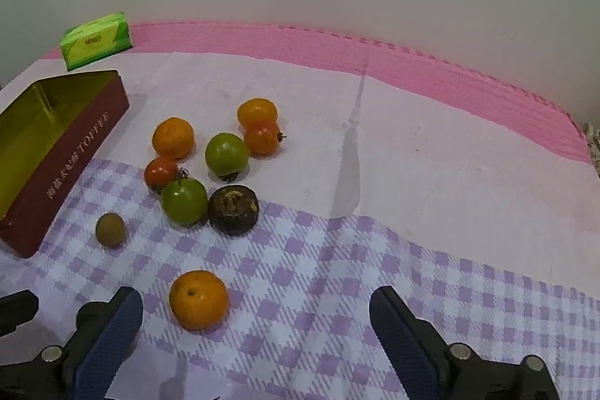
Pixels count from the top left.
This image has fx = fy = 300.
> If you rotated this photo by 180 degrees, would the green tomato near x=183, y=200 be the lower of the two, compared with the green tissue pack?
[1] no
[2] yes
[1]
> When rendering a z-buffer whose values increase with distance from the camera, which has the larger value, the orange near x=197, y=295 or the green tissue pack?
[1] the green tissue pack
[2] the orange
[1]
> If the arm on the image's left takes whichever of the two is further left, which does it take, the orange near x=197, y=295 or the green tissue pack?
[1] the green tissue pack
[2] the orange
[1]
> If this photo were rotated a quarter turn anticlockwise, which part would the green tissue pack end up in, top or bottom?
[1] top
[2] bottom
[2]
